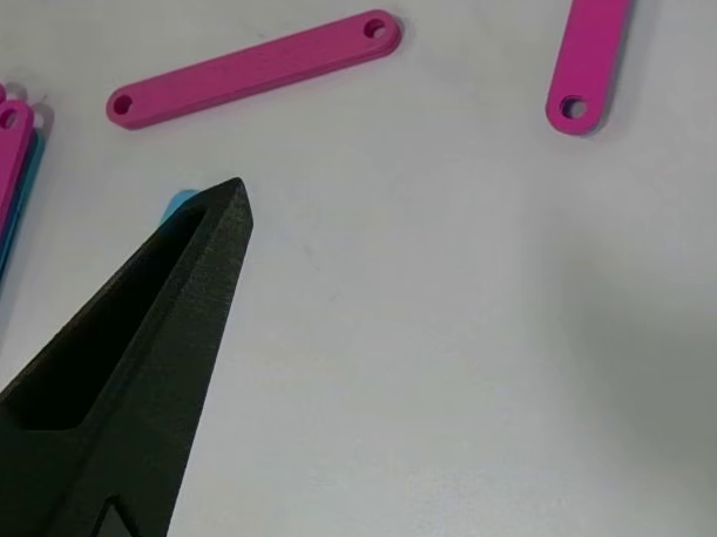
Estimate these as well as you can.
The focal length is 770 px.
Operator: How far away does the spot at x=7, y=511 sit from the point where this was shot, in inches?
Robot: ~3.1 inches
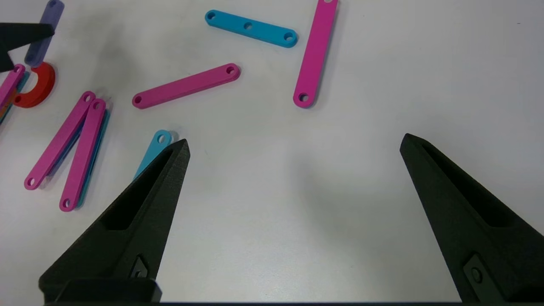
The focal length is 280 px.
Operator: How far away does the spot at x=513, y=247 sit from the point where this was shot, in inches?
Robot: ~2.7 inches
